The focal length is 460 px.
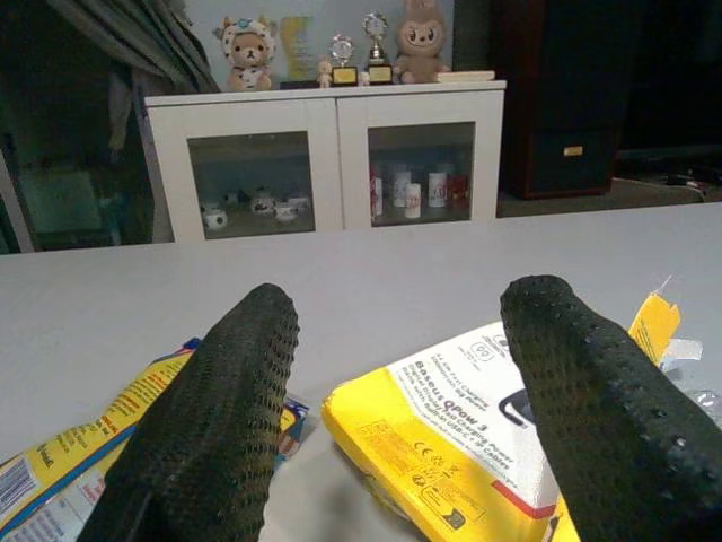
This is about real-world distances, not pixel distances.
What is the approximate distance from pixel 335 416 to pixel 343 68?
1119mm

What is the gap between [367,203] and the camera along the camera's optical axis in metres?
1.030

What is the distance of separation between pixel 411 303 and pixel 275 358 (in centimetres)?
32.3

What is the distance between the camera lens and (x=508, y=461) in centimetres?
20.0

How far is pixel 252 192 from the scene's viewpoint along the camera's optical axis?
103.7 centimetres

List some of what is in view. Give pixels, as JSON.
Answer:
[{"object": "white glass-door cabinet", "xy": [327, 157]}]

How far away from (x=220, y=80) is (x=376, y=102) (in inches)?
19.88

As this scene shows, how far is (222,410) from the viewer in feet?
0.207

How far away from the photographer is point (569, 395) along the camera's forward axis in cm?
7.4

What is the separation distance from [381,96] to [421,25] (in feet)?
1.207

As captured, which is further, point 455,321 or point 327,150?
point 327,150

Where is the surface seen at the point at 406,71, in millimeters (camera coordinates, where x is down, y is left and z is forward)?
(-528, -118, 1219)

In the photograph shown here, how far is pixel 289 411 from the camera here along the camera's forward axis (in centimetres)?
23.7

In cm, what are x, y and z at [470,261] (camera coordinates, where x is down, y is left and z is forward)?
(-0.9, -11.7, 49.4)

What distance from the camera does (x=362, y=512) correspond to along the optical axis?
0.210 meters

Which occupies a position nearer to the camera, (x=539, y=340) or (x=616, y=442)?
(x=616, y=442)

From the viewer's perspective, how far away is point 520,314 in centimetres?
9.5
